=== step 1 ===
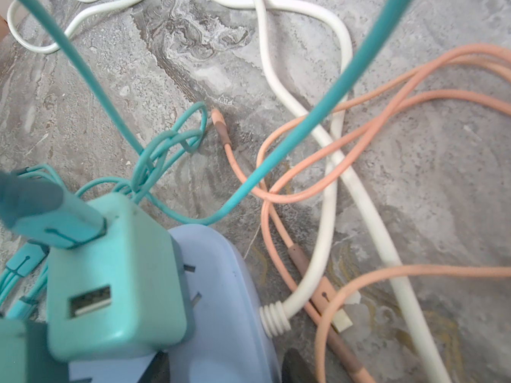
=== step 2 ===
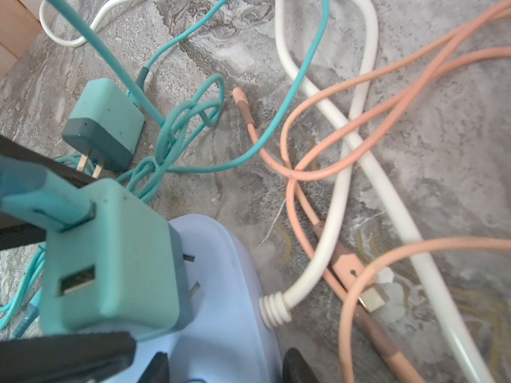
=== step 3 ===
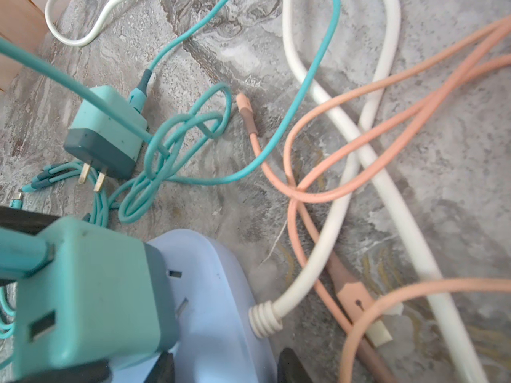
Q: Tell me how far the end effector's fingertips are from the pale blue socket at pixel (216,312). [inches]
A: 0.7 inches
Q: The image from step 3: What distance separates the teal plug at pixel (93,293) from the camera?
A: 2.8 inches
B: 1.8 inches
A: A: 2.8 inches
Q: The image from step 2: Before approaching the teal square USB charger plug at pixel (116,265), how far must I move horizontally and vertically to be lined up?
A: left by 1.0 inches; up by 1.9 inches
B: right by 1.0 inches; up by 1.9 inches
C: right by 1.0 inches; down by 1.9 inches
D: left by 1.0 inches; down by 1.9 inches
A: A: left by 1.0 inches; up by 1.9 inches
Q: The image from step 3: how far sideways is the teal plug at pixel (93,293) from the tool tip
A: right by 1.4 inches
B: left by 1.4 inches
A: B: left by 1.4 inches
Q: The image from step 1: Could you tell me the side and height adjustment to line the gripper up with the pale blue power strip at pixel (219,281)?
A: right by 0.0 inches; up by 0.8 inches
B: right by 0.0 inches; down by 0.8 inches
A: A: right by 0.0 inches; up by 0.8 inches
